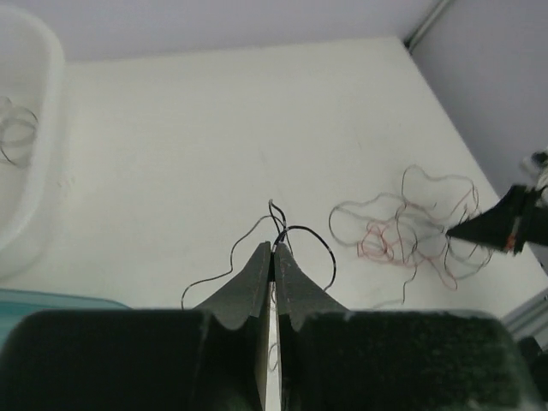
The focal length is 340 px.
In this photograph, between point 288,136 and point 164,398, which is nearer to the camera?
point 164,398

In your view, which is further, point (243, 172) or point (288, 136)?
point (288, 136)

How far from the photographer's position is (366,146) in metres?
0.695

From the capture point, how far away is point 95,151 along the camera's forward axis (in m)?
0.535

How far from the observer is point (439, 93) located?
0.891 m

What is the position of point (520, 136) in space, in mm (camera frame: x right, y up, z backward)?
(585, 168, -742)

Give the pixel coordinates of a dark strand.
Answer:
(17, 137)

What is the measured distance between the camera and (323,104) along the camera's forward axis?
70.9 cm

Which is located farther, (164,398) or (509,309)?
(509,309)

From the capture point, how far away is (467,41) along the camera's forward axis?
2.583 feet

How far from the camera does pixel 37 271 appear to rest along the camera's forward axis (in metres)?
0.453

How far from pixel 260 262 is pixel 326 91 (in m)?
0.684

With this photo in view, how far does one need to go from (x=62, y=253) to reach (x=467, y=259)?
711mm

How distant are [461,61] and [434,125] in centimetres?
19.4

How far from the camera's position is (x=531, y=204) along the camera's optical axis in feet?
1.483

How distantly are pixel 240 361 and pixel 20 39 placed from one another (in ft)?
1.836

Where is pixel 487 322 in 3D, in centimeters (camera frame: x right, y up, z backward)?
(2.2, -1.1, -3.2)

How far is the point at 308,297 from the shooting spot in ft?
0.279
